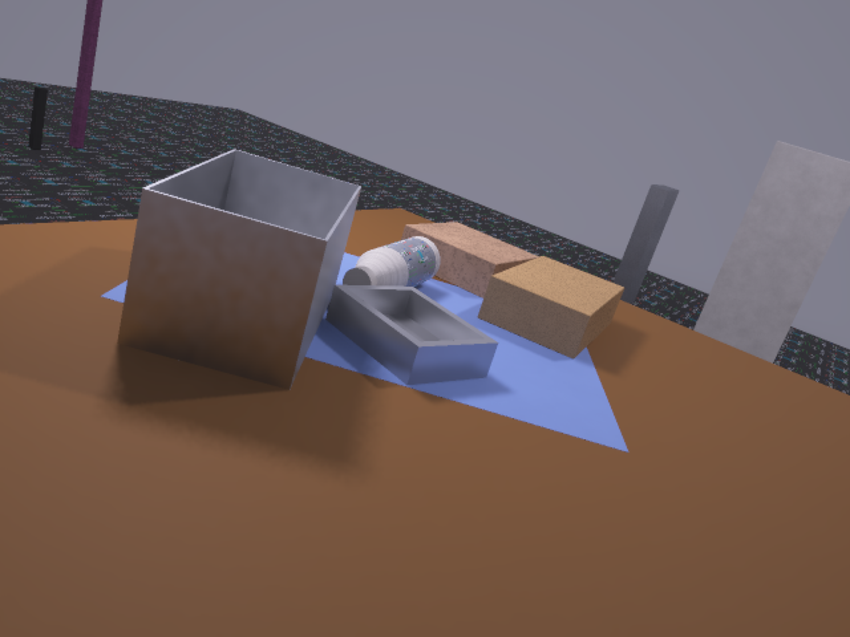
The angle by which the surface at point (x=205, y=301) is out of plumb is 0 degrees.
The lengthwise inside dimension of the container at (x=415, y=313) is 4.1 inches.
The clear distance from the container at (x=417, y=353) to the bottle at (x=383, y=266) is 0.4 inches.
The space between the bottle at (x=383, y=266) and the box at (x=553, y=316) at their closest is 2.7 inches.
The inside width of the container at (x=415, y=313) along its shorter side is 3.0 inches.
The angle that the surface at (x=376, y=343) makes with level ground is 90 degrees.
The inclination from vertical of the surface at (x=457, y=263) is 0 degrees.
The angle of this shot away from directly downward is 71 degrees.
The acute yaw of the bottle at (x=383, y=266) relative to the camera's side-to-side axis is 69 degrees.
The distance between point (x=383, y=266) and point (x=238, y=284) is 9.5 inches.
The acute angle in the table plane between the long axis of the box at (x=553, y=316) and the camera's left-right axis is 64 degrees.
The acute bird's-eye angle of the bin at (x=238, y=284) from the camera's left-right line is 89 degrees.
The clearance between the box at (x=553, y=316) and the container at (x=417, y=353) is 4.1 inches.
